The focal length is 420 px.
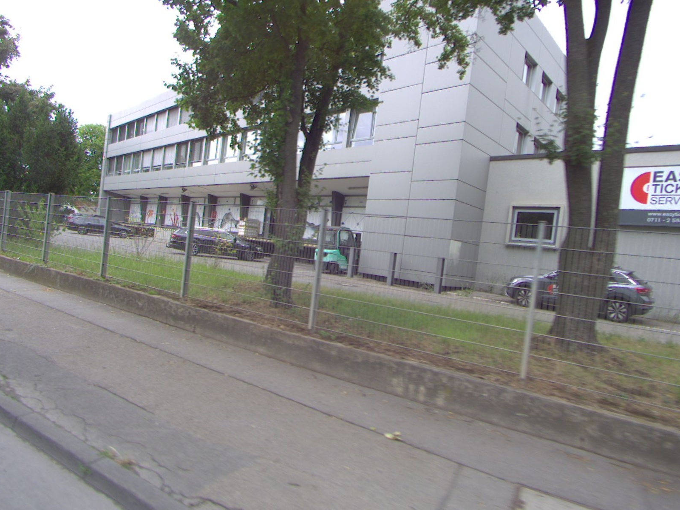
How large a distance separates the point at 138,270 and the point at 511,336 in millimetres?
7035

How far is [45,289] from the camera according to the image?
328 inches

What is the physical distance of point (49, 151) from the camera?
13.2 meters

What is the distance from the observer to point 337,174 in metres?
21.1

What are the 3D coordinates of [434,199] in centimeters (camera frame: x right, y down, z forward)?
(372, -209, 1664)

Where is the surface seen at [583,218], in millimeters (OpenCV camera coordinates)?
(2787, -402, 4807)

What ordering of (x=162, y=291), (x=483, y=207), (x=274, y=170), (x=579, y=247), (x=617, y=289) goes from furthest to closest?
(x=483, y=207), (x=617, y=289), (x=162, y=291), (x=274, y=170), (x=579, y=247)

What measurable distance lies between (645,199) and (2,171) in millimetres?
20279

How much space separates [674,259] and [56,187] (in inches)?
794

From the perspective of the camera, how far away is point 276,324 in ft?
18.2

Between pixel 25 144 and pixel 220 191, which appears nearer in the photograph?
pixel 25 144

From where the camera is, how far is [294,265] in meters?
6.38

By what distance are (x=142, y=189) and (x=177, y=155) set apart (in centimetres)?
708

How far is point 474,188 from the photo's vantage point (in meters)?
16.9

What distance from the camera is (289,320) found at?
5.51 m

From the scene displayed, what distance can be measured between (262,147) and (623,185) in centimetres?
474

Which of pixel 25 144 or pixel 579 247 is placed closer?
pixel 579 247

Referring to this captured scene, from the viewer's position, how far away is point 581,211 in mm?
4804

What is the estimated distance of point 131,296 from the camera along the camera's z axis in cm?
710

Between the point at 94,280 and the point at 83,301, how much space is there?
16.7 inches

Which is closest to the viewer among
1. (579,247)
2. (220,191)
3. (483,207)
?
(579,247)

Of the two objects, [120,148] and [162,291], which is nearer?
[162,291]

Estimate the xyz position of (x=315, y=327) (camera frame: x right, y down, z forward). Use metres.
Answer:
(-0.32, 0.88, 5.31)
